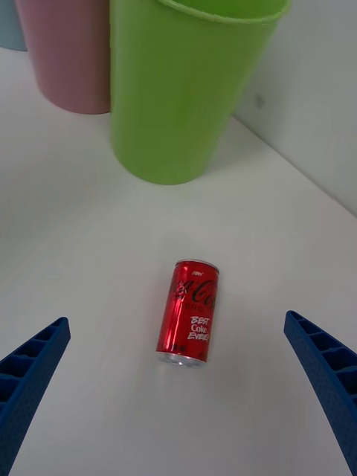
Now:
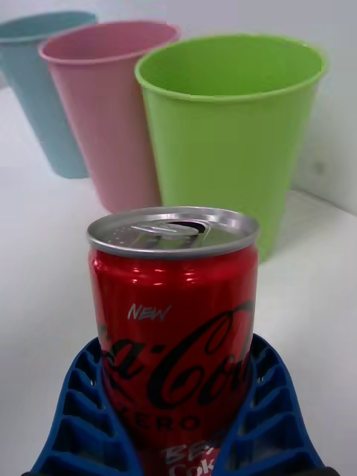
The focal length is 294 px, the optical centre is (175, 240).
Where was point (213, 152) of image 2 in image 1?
[174, 64]
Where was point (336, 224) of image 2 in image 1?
[261, 157]
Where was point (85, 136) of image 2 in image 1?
[31, 0]
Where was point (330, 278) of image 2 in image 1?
[245, 201]
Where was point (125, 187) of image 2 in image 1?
[72, 76]
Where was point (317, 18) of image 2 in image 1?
out of view
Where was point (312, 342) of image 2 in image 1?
[221, 248]
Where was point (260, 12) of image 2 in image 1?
out of view
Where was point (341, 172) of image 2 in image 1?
[276, 110]
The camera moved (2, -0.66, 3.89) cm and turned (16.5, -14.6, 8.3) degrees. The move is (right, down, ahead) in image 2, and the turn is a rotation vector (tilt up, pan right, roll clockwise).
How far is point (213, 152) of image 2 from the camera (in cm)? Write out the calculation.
In image 1: (174, 64)
Lens distortion: small
With the camera's turn undone = (174, 64) rotated by (-16.5, 14.6, -8.3) degrees = (229, 159)
Disparity in x = 229 − 213 = 16 px
Pixels from centre = 229 − 175 = 54 px
Depth = (focal length × move right − pixels from centre × move ahead) / disparity = (294 × 2 − 54 × 3.89) / 16 = (588 − 210.06) / 16 = 377.94 / 16 = 23.6 cm
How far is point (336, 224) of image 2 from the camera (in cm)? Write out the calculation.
In image 1: (261, 157)
Lens distortion: small
With the camera's turn undone = (261, 157) rotated by (-16.5, 14.6, -8.3) degrees = (336, 222)
Disparity in y = 222 − 224 = -2 px, too small to triangulate
Estimated depth ≈ 41.1 cm
